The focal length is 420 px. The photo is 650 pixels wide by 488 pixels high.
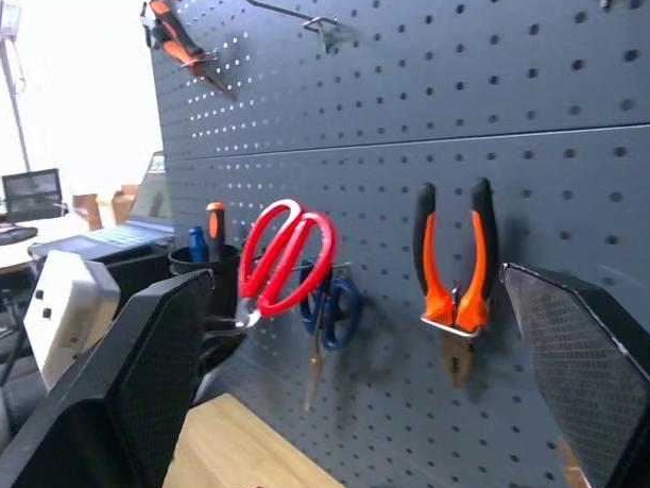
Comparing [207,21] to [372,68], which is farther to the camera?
[207,21]

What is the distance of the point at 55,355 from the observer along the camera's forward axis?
0.646ft

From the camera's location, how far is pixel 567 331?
80 millimetres

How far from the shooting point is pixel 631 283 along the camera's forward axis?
0.729ft

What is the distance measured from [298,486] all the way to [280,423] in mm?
92

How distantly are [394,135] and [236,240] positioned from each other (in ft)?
0.985

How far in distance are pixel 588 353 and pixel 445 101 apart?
243 millimetres

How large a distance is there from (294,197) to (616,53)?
0.961 ft

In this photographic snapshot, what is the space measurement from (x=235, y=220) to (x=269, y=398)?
0.805 feet

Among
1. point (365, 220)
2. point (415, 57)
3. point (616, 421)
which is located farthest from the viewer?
point (365, 220)

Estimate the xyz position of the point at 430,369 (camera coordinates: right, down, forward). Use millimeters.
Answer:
(86, 102, 340)

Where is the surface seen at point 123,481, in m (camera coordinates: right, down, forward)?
(-0.032, 0.037, 0.065)

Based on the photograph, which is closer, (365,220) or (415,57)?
(415,57)

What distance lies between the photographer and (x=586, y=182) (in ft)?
0.753

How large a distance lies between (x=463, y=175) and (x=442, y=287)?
0.253 ft

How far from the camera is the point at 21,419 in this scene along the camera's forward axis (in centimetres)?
22.0

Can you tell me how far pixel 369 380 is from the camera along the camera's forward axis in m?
0.401

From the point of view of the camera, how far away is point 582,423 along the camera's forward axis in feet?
0.248

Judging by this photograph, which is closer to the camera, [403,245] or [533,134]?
[533,134]

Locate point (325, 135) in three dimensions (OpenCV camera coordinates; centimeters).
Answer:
(0.0, -9.9, 38.2)

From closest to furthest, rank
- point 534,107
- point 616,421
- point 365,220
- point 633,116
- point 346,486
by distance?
point 616,421, point 633,116, point 534,107, point 365,220, point 346,486

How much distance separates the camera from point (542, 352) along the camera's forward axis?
89 mm

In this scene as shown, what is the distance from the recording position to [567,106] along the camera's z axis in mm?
230
